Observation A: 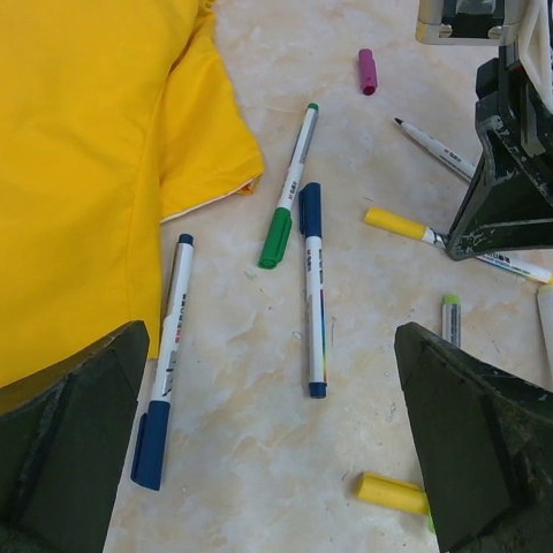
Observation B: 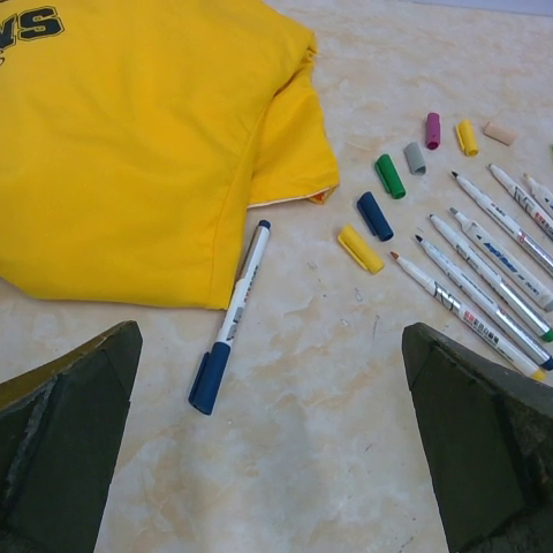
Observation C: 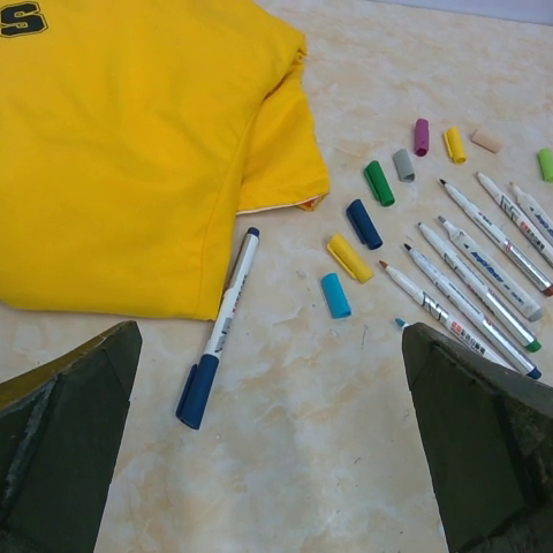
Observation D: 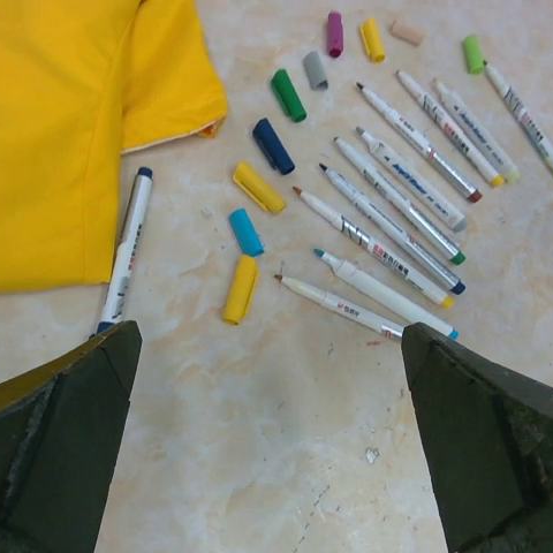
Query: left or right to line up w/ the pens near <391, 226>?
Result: right
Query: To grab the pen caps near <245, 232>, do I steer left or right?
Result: left
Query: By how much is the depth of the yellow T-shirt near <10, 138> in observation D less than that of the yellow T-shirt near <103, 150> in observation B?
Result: 0.042 m
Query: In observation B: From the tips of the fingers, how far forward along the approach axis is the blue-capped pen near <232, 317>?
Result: 0.078 m
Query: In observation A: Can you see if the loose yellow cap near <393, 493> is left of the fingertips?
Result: no
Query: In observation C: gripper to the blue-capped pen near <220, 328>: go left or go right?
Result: left
